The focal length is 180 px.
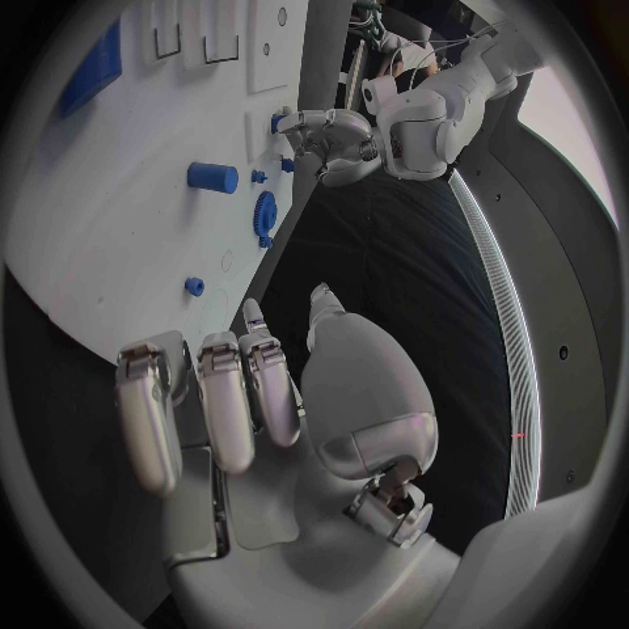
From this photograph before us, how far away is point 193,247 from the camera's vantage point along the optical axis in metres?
0.13

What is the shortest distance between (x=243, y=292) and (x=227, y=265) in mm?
76

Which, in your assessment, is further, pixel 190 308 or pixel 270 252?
pixel 270 252

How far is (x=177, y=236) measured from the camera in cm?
10.7

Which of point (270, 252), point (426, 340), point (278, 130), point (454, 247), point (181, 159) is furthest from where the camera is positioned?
point (454, 247)

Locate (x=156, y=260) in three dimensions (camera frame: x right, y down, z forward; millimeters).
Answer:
(-107, -31, 93)

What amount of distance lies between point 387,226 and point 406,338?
0.67 m

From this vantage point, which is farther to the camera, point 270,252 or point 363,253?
point 363,253

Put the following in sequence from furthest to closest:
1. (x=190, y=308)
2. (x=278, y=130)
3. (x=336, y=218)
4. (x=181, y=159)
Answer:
(x=336, y=218)
(x=278, y=130)
(x=190, y=308)
(x=181, y=159)

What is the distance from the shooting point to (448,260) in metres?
1.12

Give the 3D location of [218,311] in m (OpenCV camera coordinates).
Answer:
(-0.124, -0.004, 0.219)

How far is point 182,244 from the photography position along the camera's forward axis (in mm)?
116

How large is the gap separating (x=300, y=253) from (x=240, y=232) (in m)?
0.66

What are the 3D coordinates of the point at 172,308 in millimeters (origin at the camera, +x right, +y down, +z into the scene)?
(-116, -4, 121)

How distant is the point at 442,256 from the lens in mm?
1115

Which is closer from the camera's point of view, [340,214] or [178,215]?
[178,215]

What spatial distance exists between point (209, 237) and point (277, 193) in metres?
0.20

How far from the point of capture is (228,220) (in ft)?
0.59

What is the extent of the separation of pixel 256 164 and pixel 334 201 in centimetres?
101.0

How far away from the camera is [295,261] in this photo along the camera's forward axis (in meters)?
0.83

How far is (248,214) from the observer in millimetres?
224

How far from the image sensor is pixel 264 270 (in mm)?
372

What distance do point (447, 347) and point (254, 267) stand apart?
1026 mm
